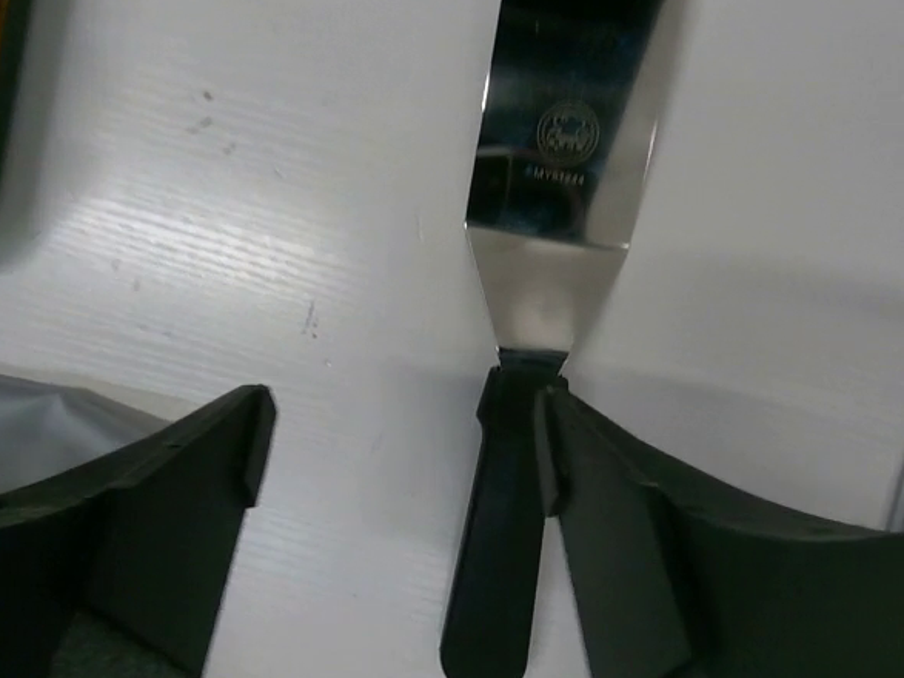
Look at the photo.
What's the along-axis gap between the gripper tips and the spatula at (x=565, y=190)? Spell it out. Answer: Ten centimetres.
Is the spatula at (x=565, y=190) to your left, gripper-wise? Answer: No.
